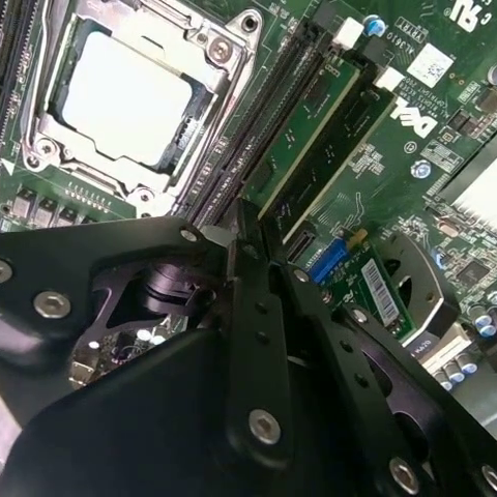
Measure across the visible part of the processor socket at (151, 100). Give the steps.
Actual size ≈ 7.2 cm
Endpoints: (46, 73), (225, 120)
Size in the image = sqrt((225 - 46)^2 + (120 - 73)^2) = 185 px
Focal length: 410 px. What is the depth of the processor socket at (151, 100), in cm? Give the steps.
Distance from the camera = focal length * actual size / size in the image = 410 * 7.2 / 185 = 16.0 cm
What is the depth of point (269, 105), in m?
0.164
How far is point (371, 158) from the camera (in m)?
0.175
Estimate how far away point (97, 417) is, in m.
0.061
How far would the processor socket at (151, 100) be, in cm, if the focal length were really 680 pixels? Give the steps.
Distance from the camera = focal length * actual size / size in the image = 680 * 7.2 / 185 = 26.5 cm
